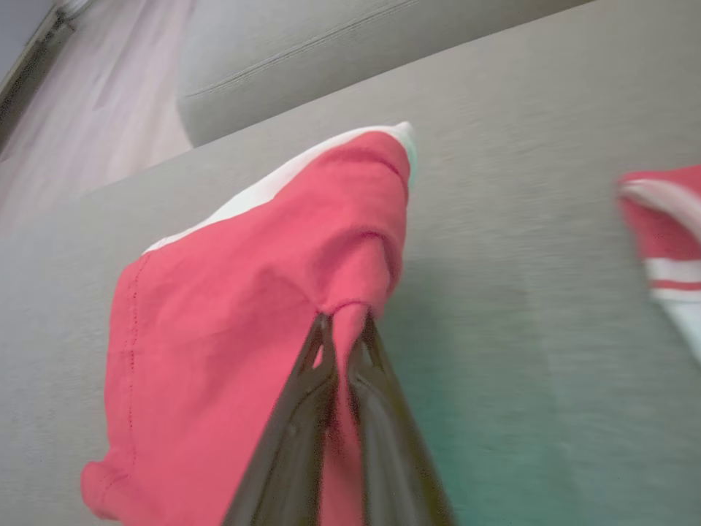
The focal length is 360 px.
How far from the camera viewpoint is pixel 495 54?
0.243m

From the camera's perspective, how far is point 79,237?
33.2 centimetres

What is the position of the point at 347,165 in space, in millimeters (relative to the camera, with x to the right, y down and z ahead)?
(-1, -36, 138)

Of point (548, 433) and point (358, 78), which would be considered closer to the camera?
point (548, 433)

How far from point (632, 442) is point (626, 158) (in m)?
0.126

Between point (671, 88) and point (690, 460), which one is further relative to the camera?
point (671, 88)

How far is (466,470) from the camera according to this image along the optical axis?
0.135 metres

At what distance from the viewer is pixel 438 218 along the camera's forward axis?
19.2cm

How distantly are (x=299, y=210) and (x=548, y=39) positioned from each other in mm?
208

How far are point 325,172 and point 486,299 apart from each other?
90mm

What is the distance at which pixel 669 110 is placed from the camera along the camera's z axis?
179mm

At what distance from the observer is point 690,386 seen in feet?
0.406

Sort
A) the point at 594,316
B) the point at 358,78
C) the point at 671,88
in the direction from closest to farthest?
the point at 594,316 < the point at 671,88 < the point at 358,78

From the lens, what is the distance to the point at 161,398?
147mm

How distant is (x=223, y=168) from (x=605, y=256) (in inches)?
10.33

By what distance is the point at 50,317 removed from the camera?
11.27 inches

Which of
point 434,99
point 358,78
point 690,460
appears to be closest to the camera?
point 690,460

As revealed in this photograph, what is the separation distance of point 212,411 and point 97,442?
0.133 meters

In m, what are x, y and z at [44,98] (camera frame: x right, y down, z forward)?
(-1.705, -0.918, 1.959)

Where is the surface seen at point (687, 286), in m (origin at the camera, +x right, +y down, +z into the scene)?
(0.120, 0.008, 0.128)

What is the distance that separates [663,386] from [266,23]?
52.5 centimetres

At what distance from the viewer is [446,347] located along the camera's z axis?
0.159 metres

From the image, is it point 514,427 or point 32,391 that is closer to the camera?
point 514,427
